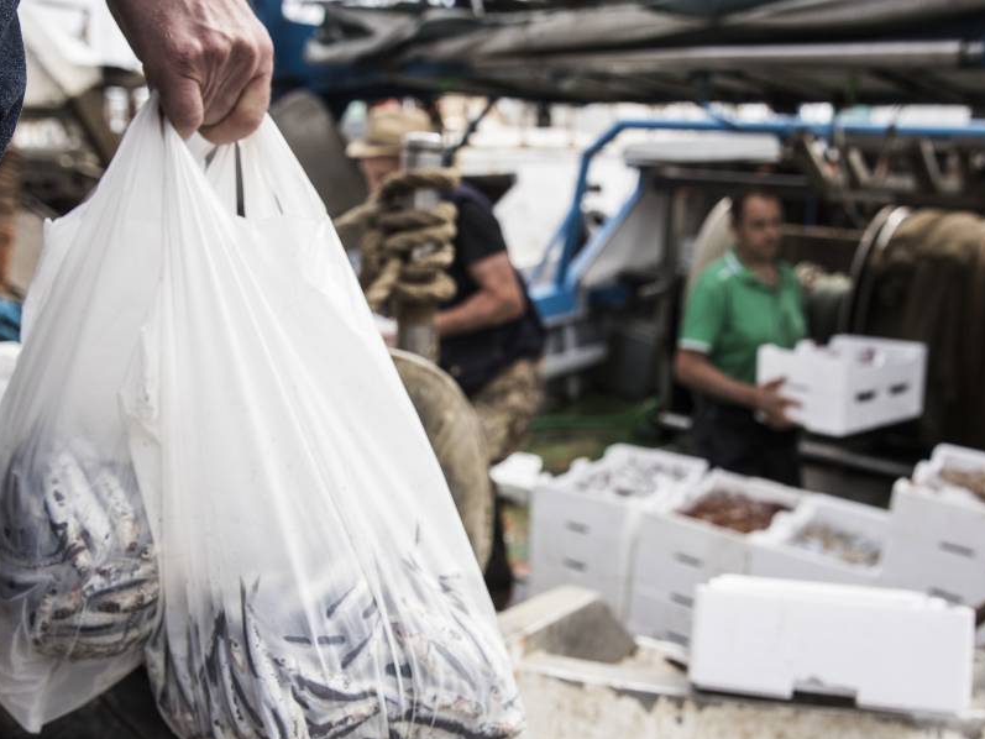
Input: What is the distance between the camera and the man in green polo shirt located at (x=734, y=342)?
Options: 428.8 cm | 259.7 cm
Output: 428.8 cm
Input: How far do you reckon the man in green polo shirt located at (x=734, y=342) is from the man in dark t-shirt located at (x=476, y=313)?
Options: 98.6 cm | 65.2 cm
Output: 98.6 cm
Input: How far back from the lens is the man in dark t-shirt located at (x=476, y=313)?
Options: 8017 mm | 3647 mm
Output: 3647 mm
